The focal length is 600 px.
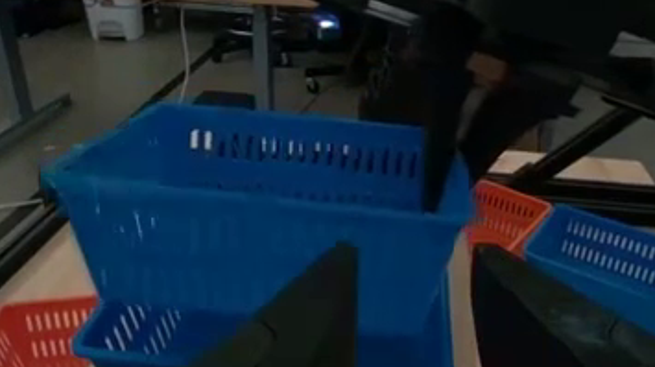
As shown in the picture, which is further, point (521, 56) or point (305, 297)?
point (521, 56)

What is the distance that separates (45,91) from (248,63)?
3.845 feet

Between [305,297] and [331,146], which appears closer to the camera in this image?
[305,297]

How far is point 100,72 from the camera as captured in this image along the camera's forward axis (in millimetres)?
3727

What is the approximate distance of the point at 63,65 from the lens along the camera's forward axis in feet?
12.51

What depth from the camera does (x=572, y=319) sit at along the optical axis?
0.07 m

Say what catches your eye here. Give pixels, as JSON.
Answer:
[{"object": "held blue basket", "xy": [257, 211]}]

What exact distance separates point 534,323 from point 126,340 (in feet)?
0.66

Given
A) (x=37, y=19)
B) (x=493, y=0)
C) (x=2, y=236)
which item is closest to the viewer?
(x=493, y=0)

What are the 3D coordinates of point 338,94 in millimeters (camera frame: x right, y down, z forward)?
(68, -496, 3336)

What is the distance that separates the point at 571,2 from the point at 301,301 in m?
0.15

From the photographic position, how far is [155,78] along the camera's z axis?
3.65 m

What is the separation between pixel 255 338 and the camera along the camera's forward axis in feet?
0.23

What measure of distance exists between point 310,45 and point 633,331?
3.62 meters

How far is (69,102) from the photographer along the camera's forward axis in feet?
10.86

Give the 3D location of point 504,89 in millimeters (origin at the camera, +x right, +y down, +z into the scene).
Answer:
(74, -39, 243)

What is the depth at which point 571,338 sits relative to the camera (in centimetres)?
6.8

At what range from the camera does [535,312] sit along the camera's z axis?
0.08m
